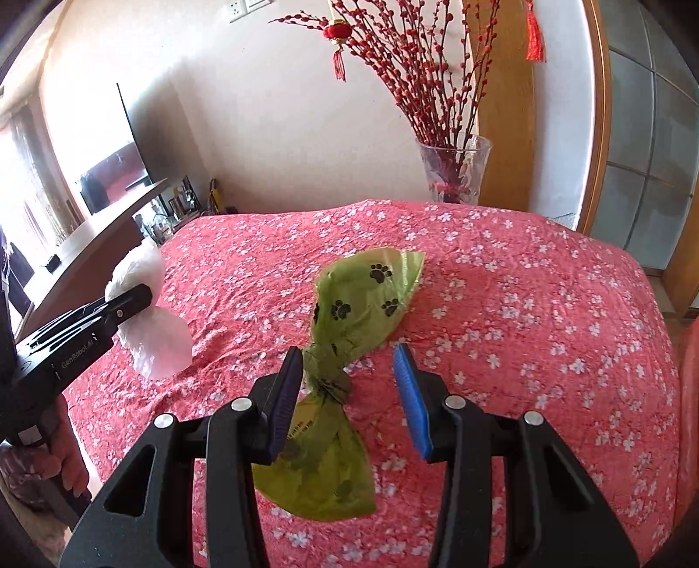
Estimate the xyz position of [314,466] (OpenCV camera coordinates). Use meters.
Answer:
(-0.017, 0.087, 0.108)

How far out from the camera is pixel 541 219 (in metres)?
0.219

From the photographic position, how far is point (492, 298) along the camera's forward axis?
7.36 inches

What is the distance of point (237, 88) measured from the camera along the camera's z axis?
0.672 meters

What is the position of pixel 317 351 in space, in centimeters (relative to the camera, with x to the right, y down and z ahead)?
(-1.9, 3.9, 15.2)

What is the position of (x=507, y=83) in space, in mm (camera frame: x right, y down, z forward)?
(389, -495, 440)

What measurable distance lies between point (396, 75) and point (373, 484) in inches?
18.18

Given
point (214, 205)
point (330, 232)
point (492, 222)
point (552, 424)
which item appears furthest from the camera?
point (214, 205)

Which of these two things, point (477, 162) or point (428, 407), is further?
point (477, 162)

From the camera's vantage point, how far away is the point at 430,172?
0.422 m

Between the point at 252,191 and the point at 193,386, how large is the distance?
0.956 meters

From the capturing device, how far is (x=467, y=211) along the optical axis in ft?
0.818

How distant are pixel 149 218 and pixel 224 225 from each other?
86.0 centimetres

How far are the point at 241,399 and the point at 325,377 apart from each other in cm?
7.2

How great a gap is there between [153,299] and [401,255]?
19.9cm

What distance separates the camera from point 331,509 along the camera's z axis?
9.7cm

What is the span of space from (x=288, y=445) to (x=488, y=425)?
0.090 meters

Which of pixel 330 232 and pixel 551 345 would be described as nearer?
pixel 551 345

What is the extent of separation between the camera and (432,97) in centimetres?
33.9

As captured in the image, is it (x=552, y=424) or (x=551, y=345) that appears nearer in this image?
(x=552, y=424)

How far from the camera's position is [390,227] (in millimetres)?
265

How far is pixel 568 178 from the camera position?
54.9cm

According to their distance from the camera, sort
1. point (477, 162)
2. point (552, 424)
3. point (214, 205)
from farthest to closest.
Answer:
1. point (214, 205)
2. point (477, 162)
3. point (552, 424)
